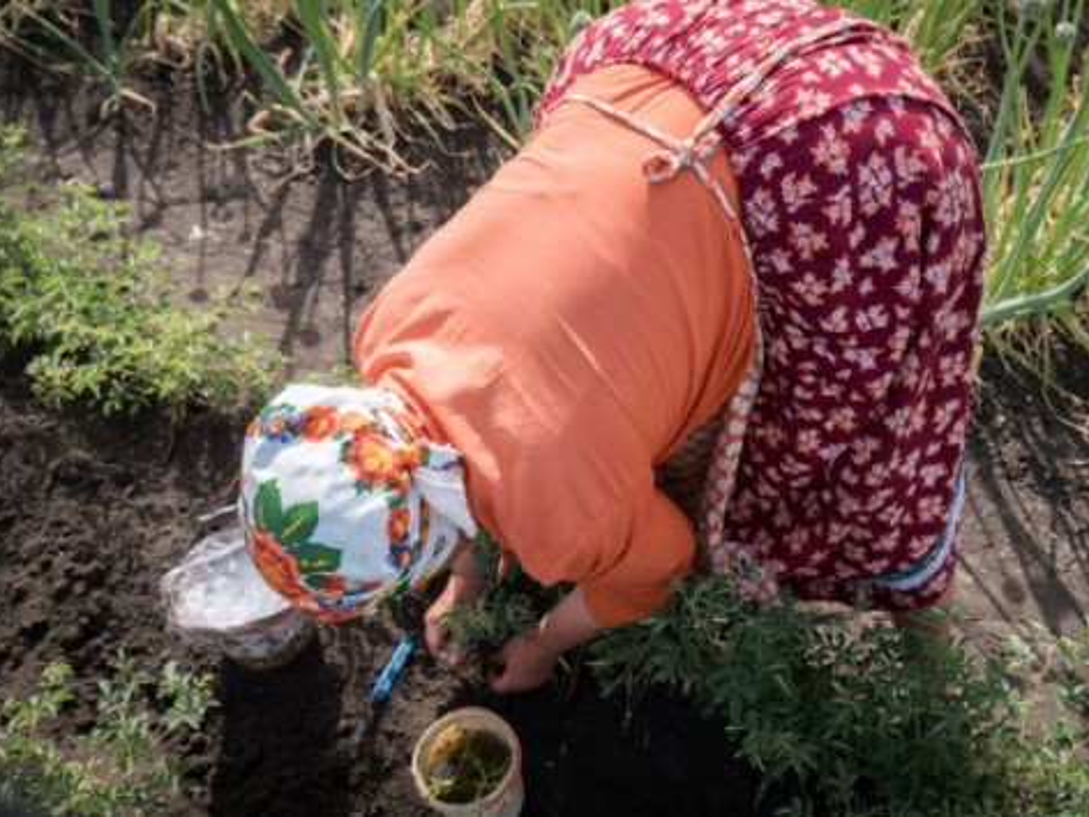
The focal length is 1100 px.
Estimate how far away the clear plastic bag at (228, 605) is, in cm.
180.5
